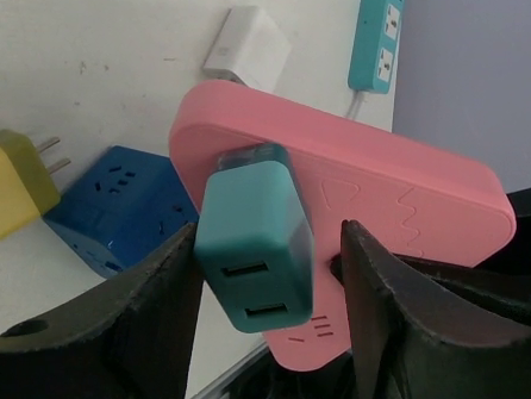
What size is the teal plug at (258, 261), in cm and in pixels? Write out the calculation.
Physical size: about 5.7 cm
Edges: (227, 153), (277, 327)
Apparent size = sqrt((277 - 227)^2 + (327 - 153)^2) = 181 px
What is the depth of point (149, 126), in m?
0.303
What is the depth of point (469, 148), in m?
0.656
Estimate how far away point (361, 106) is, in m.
0.562
